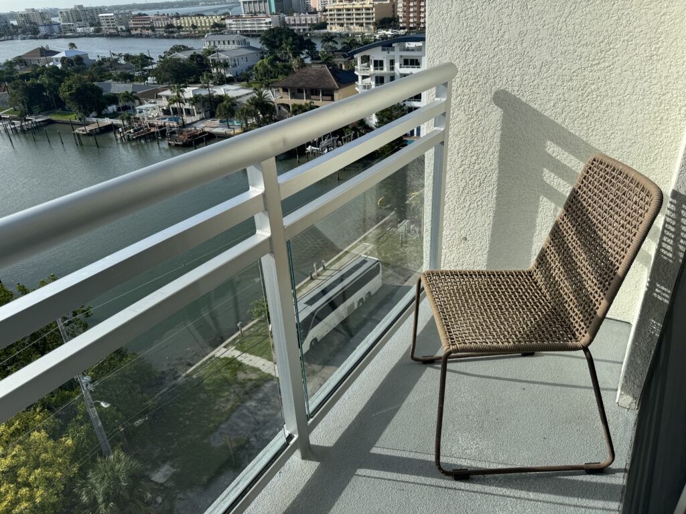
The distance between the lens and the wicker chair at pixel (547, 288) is 2.000 meters.
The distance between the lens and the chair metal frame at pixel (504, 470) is 1.838 meters.
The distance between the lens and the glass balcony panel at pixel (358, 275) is 2.133 meters.
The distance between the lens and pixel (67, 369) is 1.225 meters.
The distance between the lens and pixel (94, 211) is 1.197 meters.
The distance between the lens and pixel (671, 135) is 2.039 meters.
